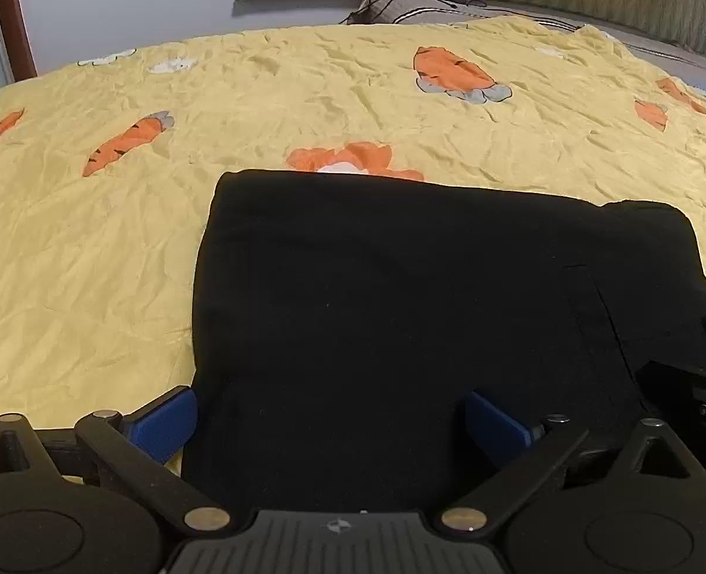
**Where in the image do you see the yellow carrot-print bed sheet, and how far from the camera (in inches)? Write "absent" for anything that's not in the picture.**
49,259, 8.6 inches

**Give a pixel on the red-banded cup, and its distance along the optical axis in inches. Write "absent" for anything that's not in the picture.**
absent

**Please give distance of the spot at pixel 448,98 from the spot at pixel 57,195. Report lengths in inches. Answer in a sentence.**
The segment joining the spot at pixel 448,98 and the spot at pixel 57,195 has a length of 13.6 inches.

